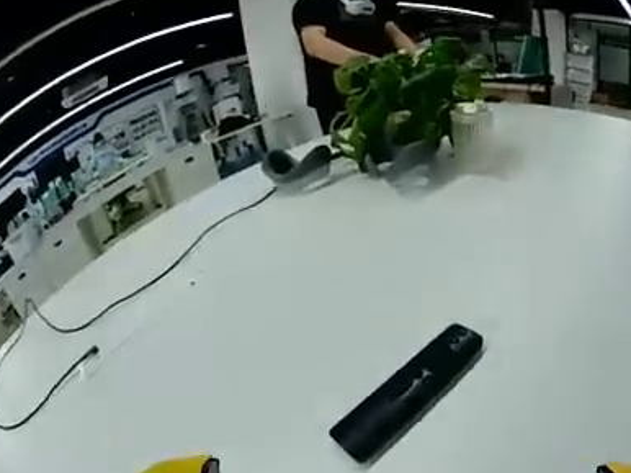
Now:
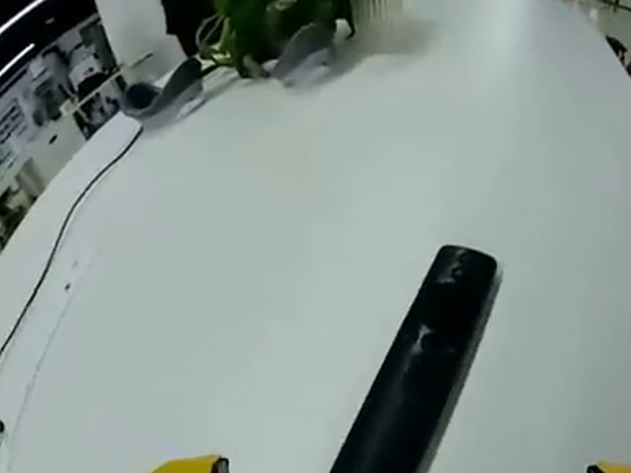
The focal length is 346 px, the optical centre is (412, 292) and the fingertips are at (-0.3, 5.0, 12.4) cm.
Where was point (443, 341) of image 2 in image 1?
[428, 377]
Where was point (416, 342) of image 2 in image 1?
[418, 378]
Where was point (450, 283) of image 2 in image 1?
[449, 347]
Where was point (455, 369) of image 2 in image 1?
[429, 398]
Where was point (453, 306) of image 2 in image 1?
[445, 362]
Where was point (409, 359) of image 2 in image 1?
[410, 387]
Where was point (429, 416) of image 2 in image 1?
[400, 421]
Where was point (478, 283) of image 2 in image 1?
[466, 352]
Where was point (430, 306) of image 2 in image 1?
[431, 359]
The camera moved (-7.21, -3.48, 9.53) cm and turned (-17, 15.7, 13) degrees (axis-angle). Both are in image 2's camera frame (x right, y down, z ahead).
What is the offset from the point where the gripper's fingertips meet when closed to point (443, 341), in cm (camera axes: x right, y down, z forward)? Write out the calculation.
Match in image 1: (428, 377)
Lens distortion: small
Corrected for the turn = (428, 377) rotated by (17, -15.7, -13) degrees = (340, 279)
Disparity in x = 340 - 443 = -103 px
Pixels from centre = 340 - 412 = -72 px
Depth = (focal length · move right - pixels from centre · move ahead) / disparity = (346 · (-7.21) - (-72) · 9.53) / (-103) = (-2494.66 - (-686.16)) / (-103) = -1808.5 / (-103) = 17.6 cm
Right of the camera = (x - centre x) · depth / focal length = (443 - 412) · 17.6 / 346 = 1.6 cm
Down from the camera = (y - centre y) · depth / focal length = (341 - 292) · 17.6 / 346 = 2.5 cm
From the fingertips = (right, down, depth) - fingertips = (1.6, 2.5, 17.6) - (-0.3, 5.0, 12.4) = (1.9, -2.5, 5.2) cm
Between the fingers? no
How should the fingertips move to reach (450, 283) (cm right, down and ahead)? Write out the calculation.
Match in image 1: (449, 347)
Lens distortion: small
Corrected for the turn = (449, 347) rotated by (17, -15.7, -13) degrees = (353, 245)
Disparity in x = 353 - 450 = -97 px
Pixels from centre = 353 - 412 = -59 px
Depth = (focal length · move right - pixels from centre · move ahead) / disparity = (346 · (-7.21) - (-59) · 9.53) / (-97) = (-2494.66 - (-562.27)) / (-97) = -1932.39 / (-97) = 19.9 cm
Right of the camera = (x - centre x) · depth / focal length = (450 - 412) · 19.9 / 346 = 2.2 cm
Down from the camera = (y - centre y) · depth / focal length = (283 - 292) · 19.9 / 346 = -0.5 cm
From the fingertips = (right, down, depth) - fingertips = (2.2, -0.5, 19.9) - (-0.3, 5.0, 12.4) = (2.5, -5.5, 7.5) cm
Between the fingers? no
